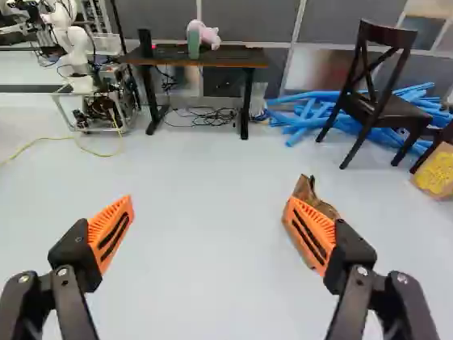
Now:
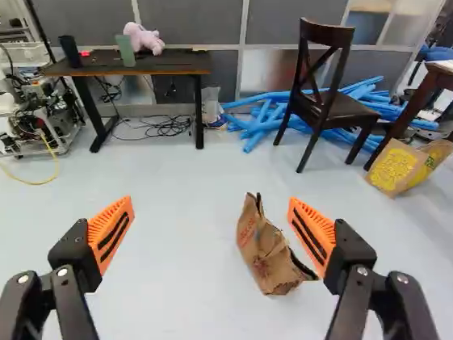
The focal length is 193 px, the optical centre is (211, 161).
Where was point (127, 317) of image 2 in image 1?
[188, 268]
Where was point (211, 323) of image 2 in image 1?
[259, 283]
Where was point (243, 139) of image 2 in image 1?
[285, 134]
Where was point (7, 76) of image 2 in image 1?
[88, 61]
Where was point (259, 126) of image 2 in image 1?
[303, 122]
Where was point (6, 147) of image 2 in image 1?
[79, 123]
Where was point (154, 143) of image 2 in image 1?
[201, 131]
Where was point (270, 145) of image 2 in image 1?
[312, 142]
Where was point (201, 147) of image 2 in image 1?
[246, 138]
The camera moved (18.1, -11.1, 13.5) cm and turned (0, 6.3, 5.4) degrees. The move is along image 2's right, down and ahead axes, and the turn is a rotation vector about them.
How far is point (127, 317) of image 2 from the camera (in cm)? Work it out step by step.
Match in image 1: (188, 268)
Lens distortion: small
Corrected for the turn = (188, 268) rotated by (0, -6.3, -5.4) degrees = (177, 272)
Shift in x = 177 - 127 = 50 px
Pixels from centre = 177 - 211 = -34 px
Depth = (focal length · move right - pixels from centre · move ahead) / shift = (193 · 18.1 - (-34) · 13.5) / 50 = (3493.3 - (-459)) / 50 = 3952.3 / 50 = 79.0 cm
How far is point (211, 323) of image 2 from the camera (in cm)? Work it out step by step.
Match in image 1: (259, 283)
Lens distortion: small
Corrected for the turn = (259, 283) rotated by (0, -6.3, -5.4) degrees = (248, 276)
Shift in y = 276 - 323 = -47 px
Pixels from centre = 276 - 161 = 115 px
Depth = (focal length · move down - pixels from centre · move ahead) / shift = (193 · (-11.1) - 115 · 13.5) / (-47) = (-2142.3 - 1552.5) / (-47) = -3694.8 / (-47) = 78.6 cm
